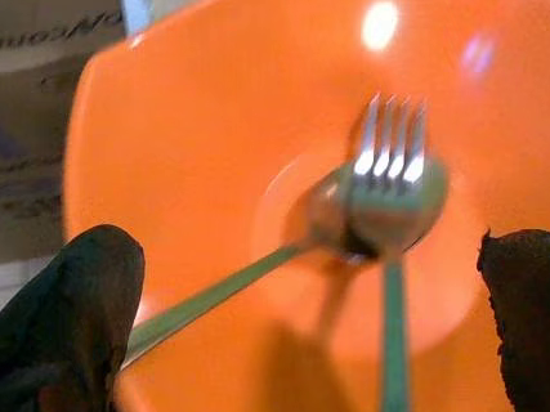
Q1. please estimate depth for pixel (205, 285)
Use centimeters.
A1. Around 17.1 cm

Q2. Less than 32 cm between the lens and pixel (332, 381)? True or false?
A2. True

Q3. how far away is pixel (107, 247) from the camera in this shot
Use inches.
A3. Around 3.5 in

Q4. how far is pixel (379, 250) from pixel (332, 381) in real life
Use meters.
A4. Around 0.046 m

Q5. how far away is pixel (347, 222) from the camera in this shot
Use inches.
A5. Around 7.1 in

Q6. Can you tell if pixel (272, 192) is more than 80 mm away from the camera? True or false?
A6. True

